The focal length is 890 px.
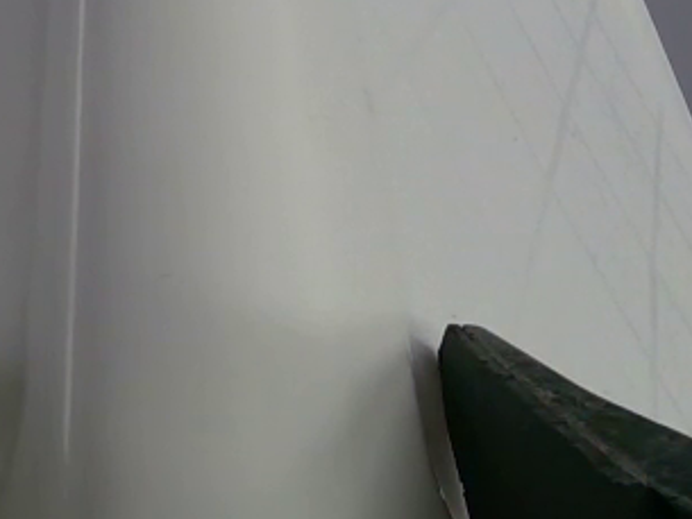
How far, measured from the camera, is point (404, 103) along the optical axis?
0.19 meters

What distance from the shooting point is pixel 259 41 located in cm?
15.6

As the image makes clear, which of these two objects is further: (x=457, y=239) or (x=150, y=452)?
(x=457, y=239)

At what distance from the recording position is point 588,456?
9.4 cm

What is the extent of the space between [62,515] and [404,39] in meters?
0.13

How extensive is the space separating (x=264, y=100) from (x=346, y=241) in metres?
0.03

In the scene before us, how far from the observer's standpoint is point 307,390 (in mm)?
130

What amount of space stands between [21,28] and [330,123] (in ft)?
0.23

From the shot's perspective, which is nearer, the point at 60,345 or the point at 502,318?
the point at 60,345

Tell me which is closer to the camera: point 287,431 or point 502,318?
point 287,431

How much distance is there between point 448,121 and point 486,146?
1.7 centimetres

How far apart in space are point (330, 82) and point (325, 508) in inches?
3.20

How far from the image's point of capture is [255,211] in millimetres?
139

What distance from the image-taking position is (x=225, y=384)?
125 millimetres

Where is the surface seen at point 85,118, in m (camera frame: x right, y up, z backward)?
(-0.045, 0.024, -0.147)

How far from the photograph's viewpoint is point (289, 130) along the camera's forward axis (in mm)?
152

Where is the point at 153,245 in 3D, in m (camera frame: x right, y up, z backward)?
(-0.029, 0.002, -0.132)

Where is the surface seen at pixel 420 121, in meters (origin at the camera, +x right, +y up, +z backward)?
(0.016, 0.030, -0.196)

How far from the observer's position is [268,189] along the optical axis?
142 millimetres

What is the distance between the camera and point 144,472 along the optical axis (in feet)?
0.39

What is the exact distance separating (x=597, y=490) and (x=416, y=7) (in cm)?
15.4
